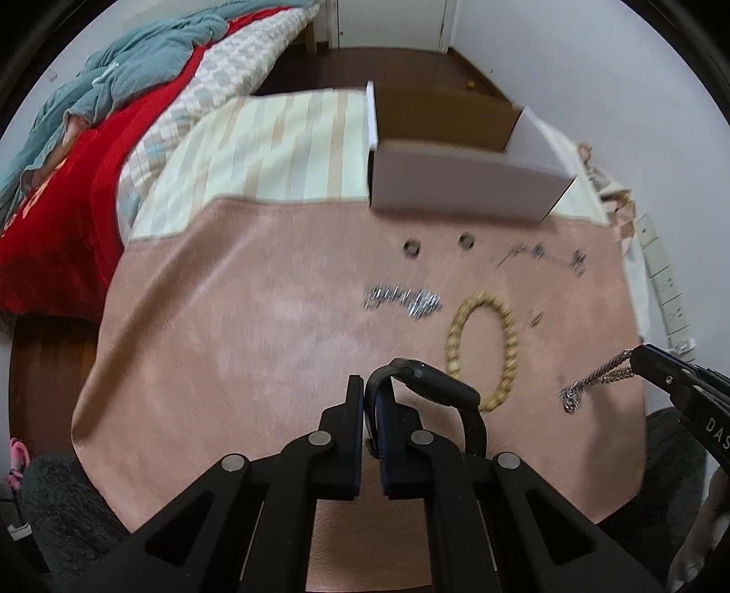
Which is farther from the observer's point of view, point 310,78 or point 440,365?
point 310,78

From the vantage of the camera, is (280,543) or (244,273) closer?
(280,543)

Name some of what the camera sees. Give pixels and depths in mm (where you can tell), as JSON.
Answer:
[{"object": "pink cloth", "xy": [228, 329], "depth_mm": 221}, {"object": "black smartwatch", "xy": [438, 388], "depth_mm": 109}, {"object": "wooden bead bracelet", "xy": [482, 347]}, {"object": "open cardboard box", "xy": [456, 183], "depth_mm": 199}, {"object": "thin silver necklace", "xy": [543, 256]}, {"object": "striped cloth", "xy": [274, 146], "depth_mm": 301}]

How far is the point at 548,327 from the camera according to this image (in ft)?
0.727

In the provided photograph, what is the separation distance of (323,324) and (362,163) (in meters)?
0.190

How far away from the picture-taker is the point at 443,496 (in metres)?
0.052

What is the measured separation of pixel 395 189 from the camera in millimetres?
210

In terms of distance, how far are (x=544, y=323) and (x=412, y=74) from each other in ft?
5.709

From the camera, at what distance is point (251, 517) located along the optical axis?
52 millimetres

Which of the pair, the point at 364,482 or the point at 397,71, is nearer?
the point at 364,482

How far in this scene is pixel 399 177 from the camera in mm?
196

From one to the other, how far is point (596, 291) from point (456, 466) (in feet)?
0.973

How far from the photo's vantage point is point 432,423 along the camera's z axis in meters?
0.190

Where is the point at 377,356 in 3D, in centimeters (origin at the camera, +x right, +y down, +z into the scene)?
(0.8, 3.6, 21.6)

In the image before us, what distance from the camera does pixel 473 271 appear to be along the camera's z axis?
24.2 centimetres

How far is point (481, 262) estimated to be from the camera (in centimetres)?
24.5

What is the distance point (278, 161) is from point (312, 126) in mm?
84

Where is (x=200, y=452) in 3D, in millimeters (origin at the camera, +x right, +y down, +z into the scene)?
(-141, 121, 184)
